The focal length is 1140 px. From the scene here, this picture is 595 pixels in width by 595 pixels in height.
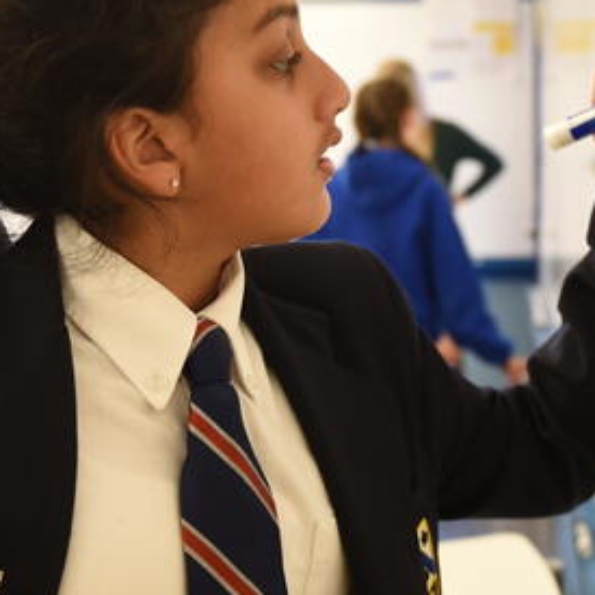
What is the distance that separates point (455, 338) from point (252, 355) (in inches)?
90.5

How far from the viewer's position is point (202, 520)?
0.80 metres

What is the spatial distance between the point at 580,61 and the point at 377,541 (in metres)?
1.37

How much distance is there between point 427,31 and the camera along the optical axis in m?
5.08

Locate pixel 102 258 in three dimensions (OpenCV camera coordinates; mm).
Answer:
(-151, -31, 895)

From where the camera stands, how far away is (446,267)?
318 centimetres

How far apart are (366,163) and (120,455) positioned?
95.1 inches

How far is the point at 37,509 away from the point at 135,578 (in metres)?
0.08

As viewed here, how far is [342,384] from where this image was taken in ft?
3.06

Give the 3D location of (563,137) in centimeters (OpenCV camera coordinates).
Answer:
(23, -14, 96)

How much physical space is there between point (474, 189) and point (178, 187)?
14.1 feet

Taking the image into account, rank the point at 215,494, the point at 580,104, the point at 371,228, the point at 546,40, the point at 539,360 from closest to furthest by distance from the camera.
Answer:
the point at 215,494 < the point at 539,360 < the point at 580,104 < the point at 371,228 < the point at 546,40

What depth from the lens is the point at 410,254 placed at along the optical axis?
10.4 feet

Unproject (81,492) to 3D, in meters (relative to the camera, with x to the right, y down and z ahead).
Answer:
(-0.15, 0.14, 0.82)

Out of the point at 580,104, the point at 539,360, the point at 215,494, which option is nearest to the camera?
the point at 215,494

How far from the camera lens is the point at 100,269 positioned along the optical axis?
890mm

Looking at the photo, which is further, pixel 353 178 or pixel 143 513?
pixel 353 178

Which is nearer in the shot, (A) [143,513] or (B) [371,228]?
(A) [143,513]

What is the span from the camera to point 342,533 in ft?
2.88

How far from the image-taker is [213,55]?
2.80ft

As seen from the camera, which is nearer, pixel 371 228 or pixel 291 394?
pixel 291 394

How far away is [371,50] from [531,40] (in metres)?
0.72

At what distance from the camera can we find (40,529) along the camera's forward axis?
31.1 inches
